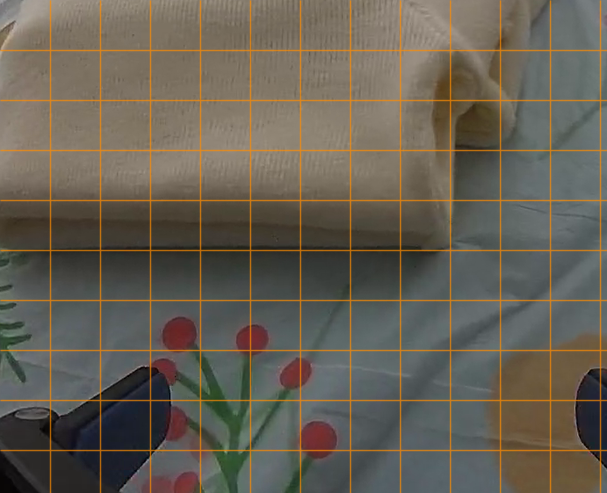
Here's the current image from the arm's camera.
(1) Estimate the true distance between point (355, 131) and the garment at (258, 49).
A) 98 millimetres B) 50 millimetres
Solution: B)
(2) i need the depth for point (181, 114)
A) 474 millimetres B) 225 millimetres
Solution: B)
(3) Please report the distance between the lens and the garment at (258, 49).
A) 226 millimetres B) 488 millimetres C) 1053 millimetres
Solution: A)
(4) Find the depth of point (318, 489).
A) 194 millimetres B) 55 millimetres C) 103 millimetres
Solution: A)
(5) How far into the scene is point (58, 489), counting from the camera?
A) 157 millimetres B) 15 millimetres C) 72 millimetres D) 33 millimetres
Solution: C)
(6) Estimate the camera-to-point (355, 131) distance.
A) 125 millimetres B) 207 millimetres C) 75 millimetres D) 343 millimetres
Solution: B)
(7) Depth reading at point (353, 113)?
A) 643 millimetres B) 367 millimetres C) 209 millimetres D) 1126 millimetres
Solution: C)
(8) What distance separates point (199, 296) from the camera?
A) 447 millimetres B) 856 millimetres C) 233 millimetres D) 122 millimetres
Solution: C)
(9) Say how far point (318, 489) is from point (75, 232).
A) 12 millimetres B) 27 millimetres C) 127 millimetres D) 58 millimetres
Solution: C)
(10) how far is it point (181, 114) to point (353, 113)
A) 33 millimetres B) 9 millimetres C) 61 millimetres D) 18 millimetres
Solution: C)
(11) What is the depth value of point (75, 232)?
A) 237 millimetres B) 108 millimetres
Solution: A)
